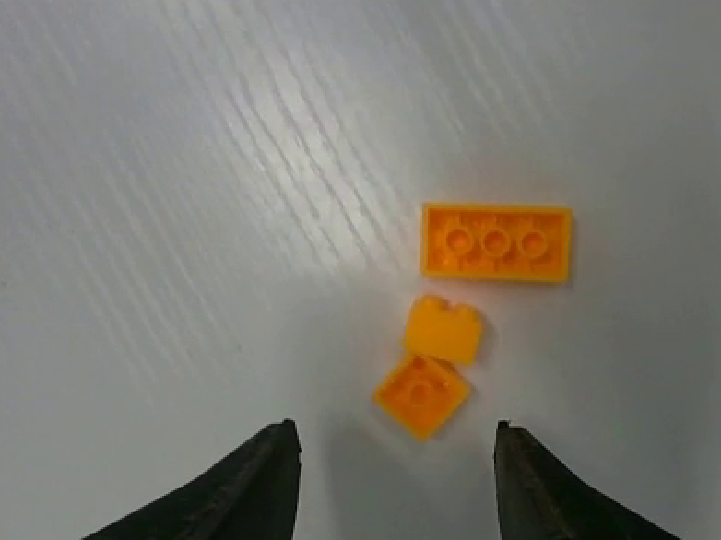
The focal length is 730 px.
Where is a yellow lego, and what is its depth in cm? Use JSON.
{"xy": [508, 244], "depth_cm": 15.7}
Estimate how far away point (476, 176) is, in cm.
16.2
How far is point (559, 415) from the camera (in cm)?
17.1
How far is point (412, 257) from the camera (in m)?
0.165
